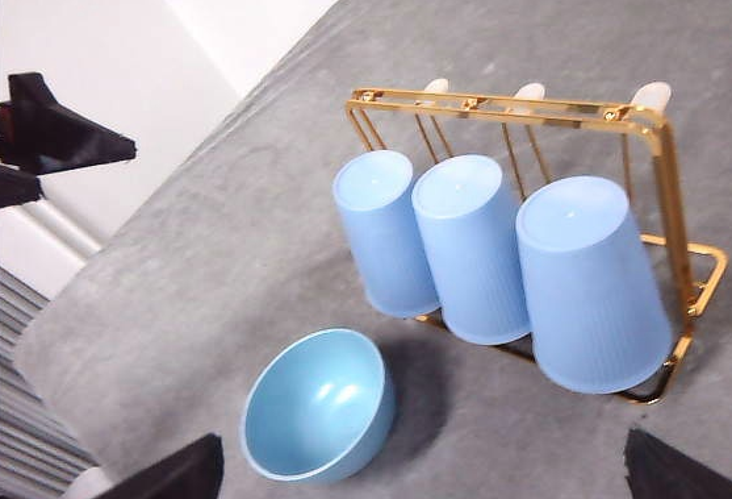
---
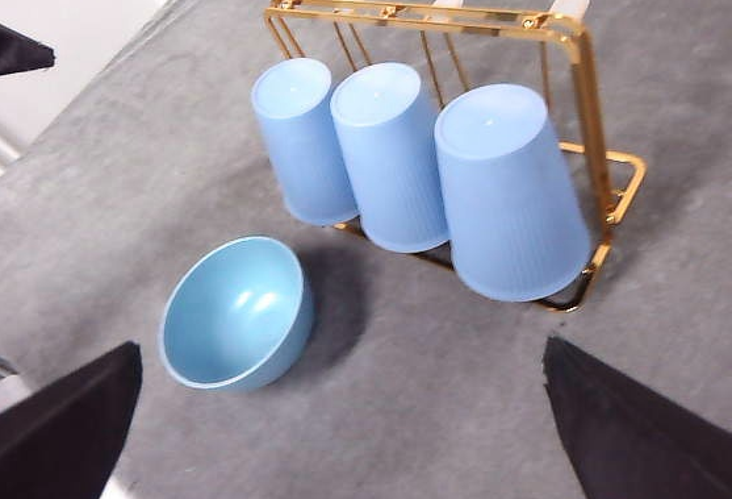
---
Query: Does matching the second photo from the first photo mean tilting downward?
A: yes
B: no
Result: A
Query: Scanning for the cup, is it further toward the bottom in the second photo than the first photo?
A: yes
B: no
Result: B
